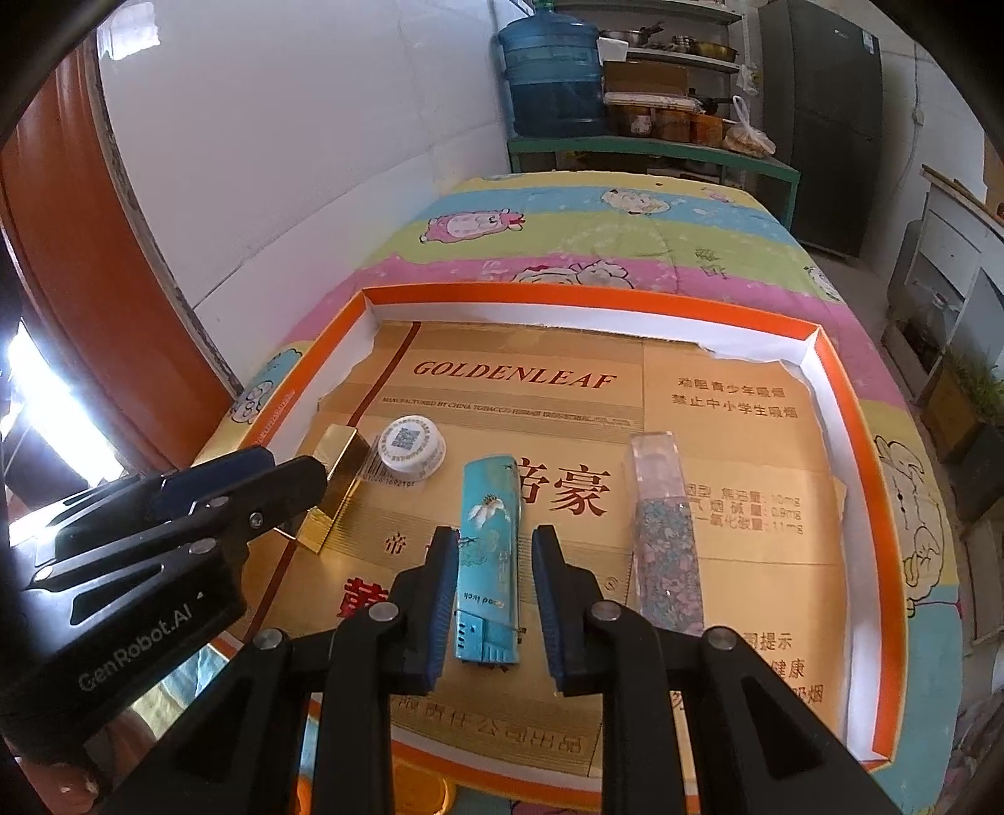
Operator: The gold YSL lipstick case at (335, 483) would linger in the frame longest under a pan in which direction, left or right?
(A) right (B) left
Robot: B
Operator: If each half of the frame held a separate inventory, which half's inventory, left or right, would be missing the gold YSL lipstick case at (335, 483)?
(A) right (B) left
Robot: A
